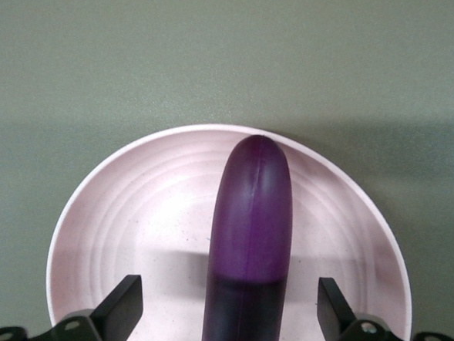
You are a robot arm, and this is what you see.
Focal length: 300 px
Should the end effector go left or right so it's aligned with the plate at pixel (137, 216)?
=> Left
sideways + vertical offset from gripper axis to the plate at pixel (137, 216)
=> 56 mm to the left, 40 mm up
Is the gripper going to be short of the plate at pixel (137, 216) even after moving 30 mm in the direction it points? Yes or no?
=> No
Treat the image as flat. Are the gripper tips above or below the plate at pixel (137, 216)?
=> Below
